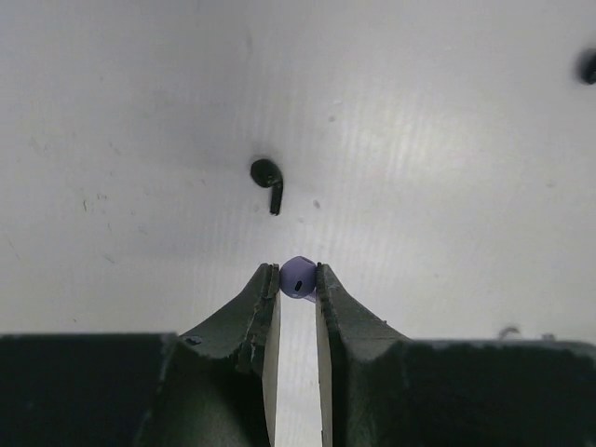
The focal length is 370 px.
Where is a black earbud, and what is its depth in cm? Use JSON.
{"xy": [265, 172], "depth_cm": 19.4}
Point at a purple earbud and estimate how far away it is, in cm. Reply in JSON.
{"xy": [299, 272], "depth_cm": 14.2}
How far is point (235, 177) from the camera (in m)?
0.202
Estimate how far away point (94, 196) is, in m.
0.204
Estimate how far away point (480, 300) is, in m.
0.237
